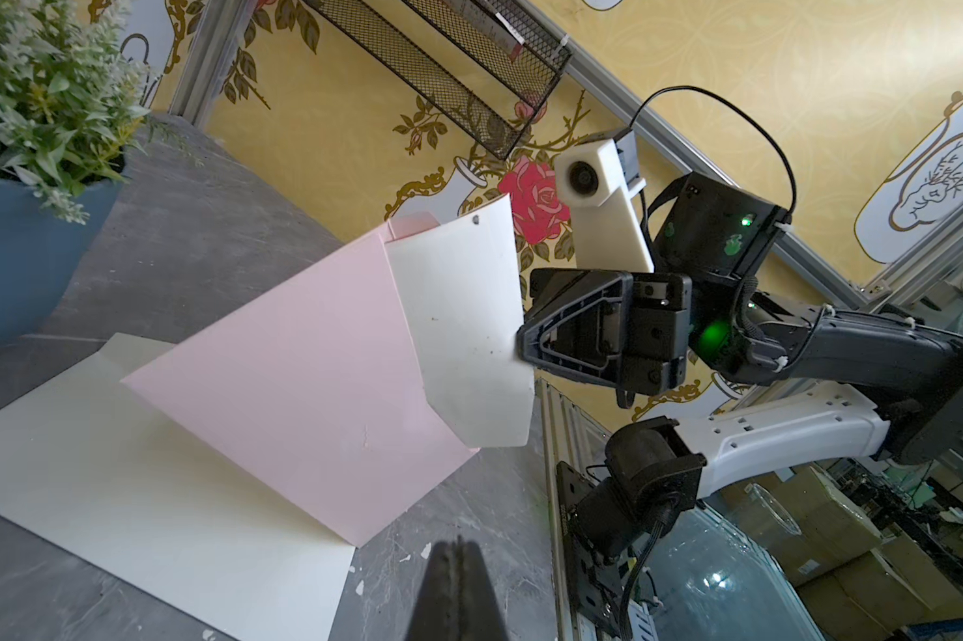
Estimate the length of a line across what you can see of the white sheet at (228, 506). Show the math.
Actual size: about 21.9 cm
Endpoints: (22, 397), (347, 569)
Size in the image = sqrt((347 - 22)^2 + (569 - 397)^2) = 368 px
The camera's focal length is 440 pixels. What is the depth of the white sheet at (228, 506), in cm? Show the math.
Depth = focal length * actual size / size in the image = 440 * 21.9 / 368 = 26.2 cm
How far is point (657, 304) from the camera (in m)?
0.25
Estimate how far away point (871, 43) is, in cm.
58.9
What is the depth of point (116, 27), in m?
0.23
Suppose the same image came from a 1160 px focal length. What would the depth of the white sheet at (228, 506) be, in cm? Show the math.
Depth = focal length * actual size / size in the image = 1160 * 21.9 / 368 = 69.0 cm
